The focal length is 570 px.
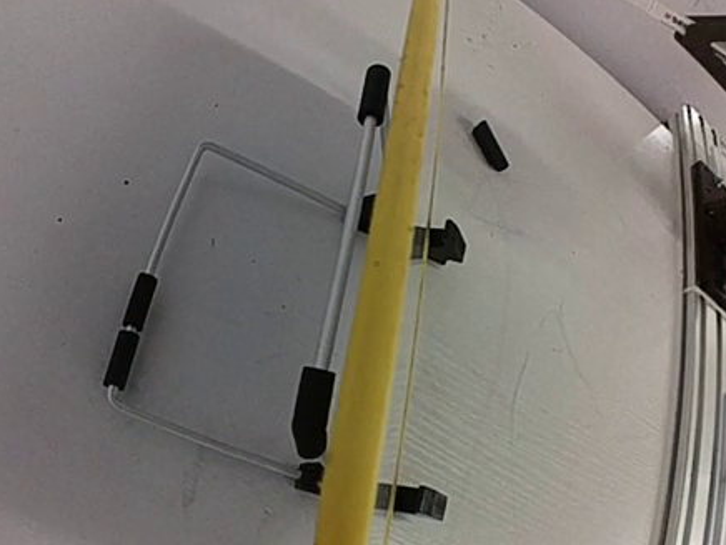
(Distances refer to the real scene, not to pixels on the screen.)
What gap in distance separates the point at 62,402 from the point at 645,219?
509mm

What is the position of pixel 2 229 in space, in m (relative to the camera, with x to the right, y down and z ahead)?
(-0.179, -0.023, 0.243)

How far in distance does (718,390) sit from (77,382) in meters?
0.50

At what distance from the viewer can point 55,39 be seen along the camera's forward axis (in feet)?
0.99

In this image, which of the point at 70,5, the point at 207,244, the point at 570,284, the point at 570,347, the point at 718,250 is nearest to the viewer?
the point at 207,244

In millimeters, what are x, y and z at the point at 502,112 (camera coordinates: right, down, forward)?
(119, -138, 465)

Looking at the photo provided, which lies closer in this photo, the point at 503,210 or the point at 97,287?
the point at 97,287

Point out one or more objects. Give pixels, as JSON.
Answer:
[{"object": "wire stand", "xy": [235, 307]}]

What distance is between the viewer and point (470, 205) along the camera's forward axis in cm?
39.5

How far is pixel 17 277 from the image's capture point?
238 millimetres

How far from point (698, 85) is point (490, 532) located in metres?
0.61

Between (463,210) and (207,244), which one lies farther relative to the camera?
(463,210)

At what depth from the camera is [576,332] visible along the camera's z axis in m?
0.39

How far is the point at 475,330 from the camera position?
34.8 centimetres

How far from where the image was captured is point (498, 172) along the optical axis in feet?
1.40

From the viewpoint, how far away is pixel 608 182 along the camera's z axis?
1.639 feet

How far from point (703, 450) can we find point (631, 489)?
9.6 cm

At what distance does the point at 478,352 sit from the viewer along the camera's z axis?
34.2cm
